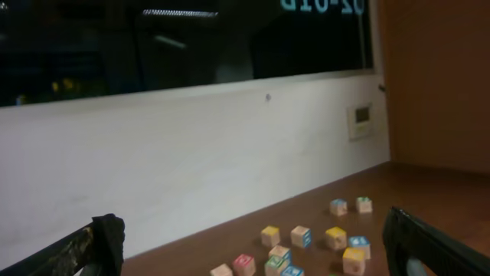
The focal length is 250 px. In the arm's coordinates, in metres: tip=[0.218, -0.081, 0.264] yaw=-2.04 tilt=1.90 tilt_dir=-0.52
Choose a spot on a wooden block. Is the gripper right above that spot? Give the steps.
Wooden block: pixel (353, 259)
Where the gripper would land: below the picture
Gap right in the picture ~ 0.161 m
Gap up in the picture ~ 0.318 m
Picture right, in the arm's axes = (cos(yaw), sin(yaw)) = (cos(-2.04), sin(-2.04)) = (-0.452, -0.892)
Picture up, in the arm's axes = (-sin(yaw), cos(yaw)) = (0.892, -0.452)
Move = gap right * picture right + gap up * picture up = 0.161 * (-0.452, -0.892) + 0.318 * (0.892, -0.452) = (0.211, -0.287) m
Goal = tip + move = (0.218, -0.081) + (0.211, -0.287) = (0.429, -0.368) m
Distance to move = sqrt(0.211**2 + (-0.287)**2) = 0.356 m
Lined up (within 0.02 m)? 0.356 >= 0.02, so no
